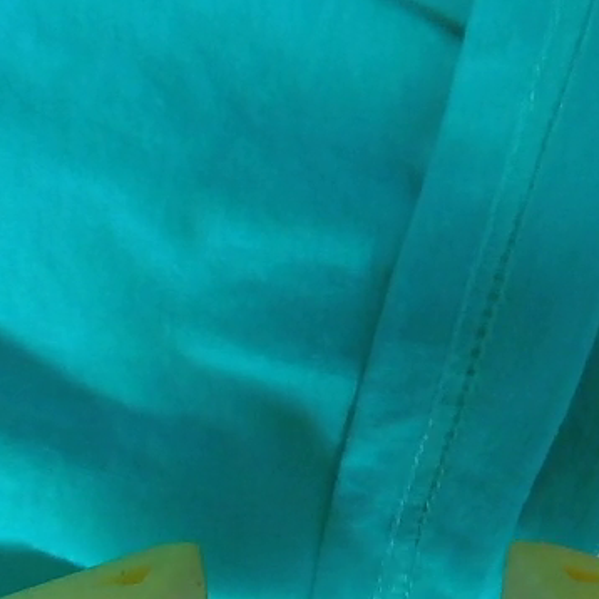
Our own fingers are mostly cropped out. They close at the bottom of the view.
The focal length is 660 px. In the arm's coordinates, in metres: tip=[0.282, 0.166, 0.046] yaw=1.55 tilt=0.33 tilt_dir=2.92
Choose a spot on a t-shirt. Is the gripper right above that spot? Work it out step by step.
T-shirt: pixel (143, 225)
Spot straight below the gripper: (345, 516)
Error right in the image ≈ -0.030 m
Error up in the image ≈ 0.049 m
Image right, in the arm's axes = (cos(yaw), sin(yaw)) = (cos(1.55), sin(1.55)) = (0.021, 1.000)
Image up, in the arm's axes = (-sin(yaw), cos(yaw)) = (-1.000, 0.021)
Move = error right × image right + error up × image up = -0.030 × (0.021, 1.000) + 0.049 × (-1.000, 0.021) = (-0.050, -0.029) m
New position = tip + move = (0.282, 0.166) + (-0.050, -0.029) = (0.232, 0.137) m
Distance to move = √((-0.050)² + (-0.029)²) = 0.058 m
Lined up (within 0.02 m)? 0.058 ≥ 0.02, so no
